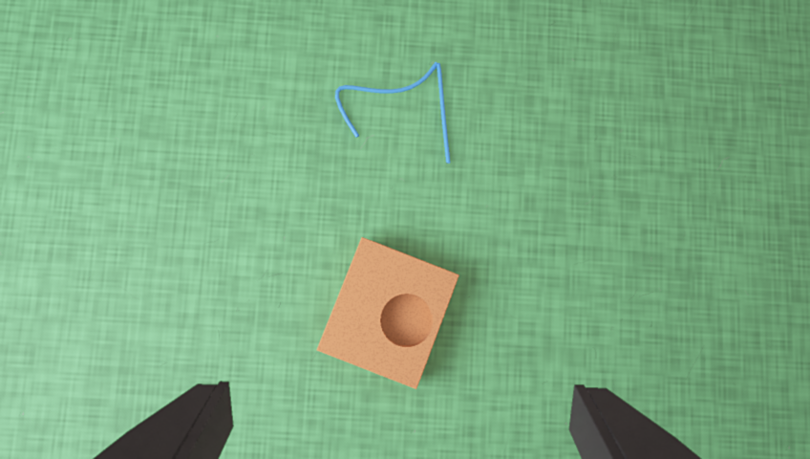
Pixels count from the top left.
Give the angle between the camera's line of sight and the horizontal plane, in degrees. 83
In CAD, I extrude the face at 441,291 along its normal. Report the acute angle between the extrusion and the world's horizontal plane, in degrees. 90
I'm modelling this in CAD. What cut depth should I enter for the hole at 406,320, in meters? 0.015
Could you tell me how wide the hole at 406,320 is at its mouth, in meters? 0.041
